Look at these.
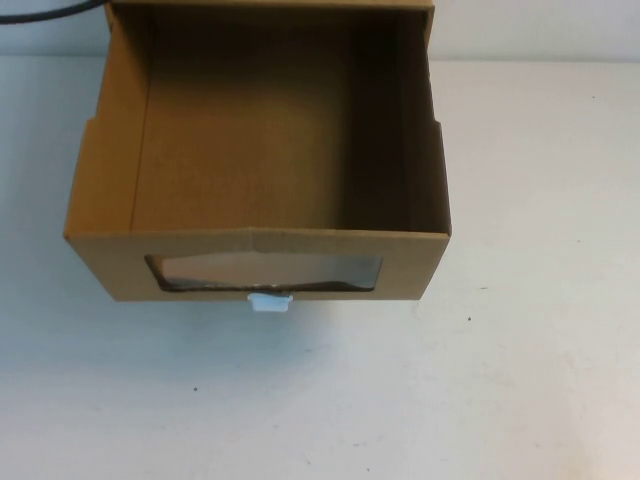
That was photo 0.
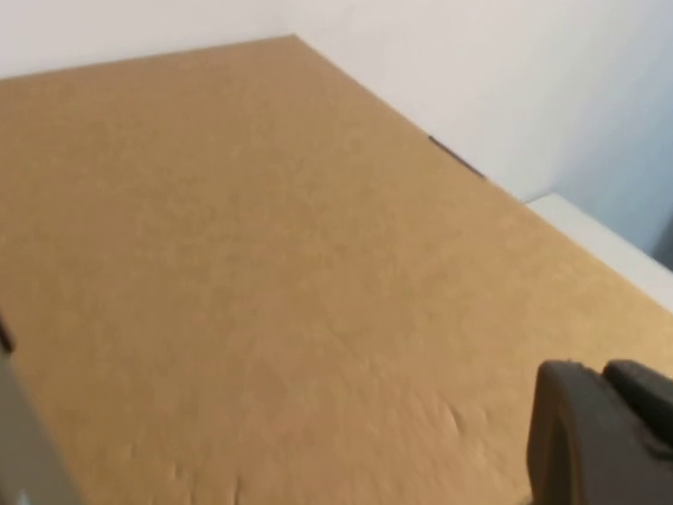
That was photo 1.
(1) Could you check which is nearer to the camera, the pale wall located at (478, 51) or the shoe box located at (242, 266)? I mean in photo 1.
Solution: the shoe box
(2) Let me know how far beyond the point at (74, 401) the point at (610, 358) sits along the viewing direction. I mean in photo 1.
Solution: 7.9 centimetres
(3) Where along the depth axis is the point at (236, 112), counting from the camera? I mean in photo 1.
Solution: 41.8 centimetres
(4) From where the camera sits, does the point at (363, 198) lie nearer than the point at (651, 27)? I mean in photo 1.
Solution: yes
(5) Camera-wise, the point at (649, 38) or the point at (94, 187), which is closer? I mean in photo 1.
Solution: the point at (94, 187)
